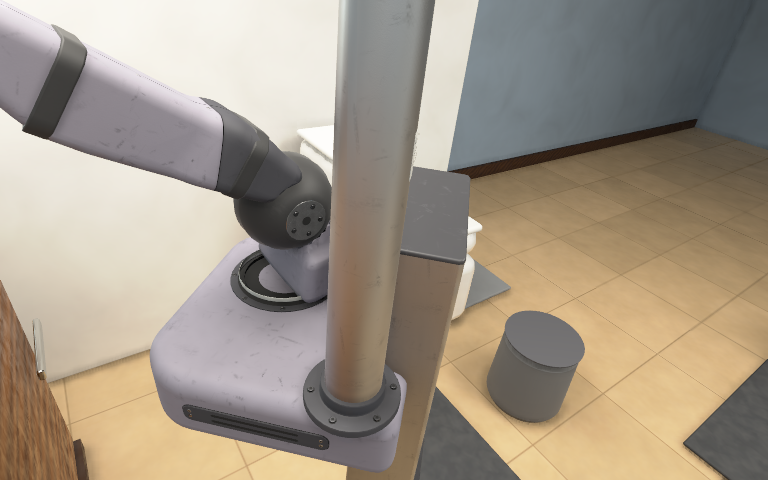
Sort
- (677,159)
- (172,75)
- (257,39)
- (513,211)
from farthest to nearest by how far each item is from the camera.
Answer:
(677,159)
(513,211)
(257,39)
(172,75)

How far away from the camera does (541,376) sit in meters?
1.587

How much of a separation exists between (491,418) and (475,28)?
2.375 meters

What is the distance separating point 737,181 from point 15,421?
17.116 feet

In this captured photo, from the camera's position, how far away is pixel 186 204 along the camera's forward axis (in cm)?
162.1

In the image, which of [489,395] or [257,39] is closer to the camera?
[257,39]

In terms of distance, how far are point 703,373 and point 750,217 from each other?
218.1 cm

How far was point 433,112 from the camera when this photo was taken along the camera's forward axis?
2.078 m

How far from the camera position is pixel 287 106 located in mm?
1656

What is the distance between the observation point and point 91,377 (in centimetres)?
170.3

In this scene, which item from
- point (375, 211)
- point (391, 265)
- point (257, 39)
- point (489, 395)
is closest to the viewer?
point (375, 211)

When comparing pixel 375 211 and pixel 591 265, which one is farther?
pixel 591 265

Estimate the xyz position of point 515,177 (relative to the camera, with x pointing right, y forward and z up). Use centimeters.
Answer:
(108.6, 372.2, 51.6)

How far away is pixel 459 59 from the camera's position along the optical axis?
2.011 meters

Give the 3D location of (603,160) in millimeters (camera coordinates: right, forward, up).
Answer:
(2082, 4274, 754)

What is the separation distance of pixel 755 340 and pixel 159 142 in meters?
2.852

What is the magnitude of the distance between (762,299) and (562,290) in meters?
1.193

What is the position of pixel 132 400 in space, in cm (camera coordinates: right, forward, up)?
(-91.4, 163.7, -58.3)

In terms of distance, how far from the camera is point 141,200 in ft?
5.000

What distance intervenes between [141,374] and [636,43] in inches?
179.14

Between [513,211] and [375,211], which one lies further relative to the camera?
[513,211]

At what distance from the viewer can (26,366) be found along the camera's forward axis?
1.067m

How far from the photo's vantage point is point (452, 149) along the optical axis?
3.351 metres
